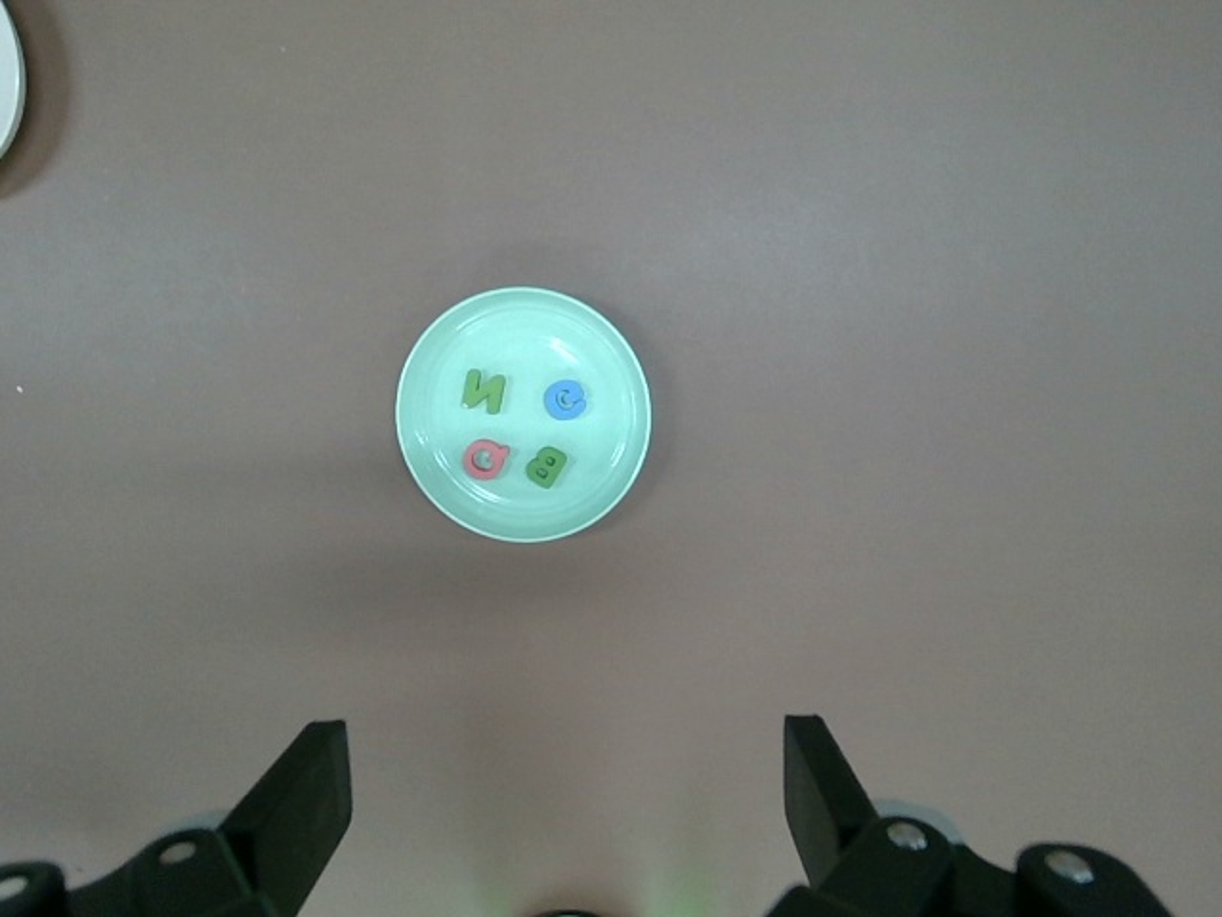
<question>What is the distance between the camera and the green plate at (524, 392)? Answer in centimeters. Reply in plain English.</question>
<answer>In camera coordinates, the green plate at (524, 392) has a depth of 59.1 centimeters.</answer>
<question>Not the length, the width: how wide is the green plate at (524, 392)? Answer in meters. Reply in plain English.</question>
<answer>In reality, the green plate at (524, 392) is 0.197 meters wide.</answer>
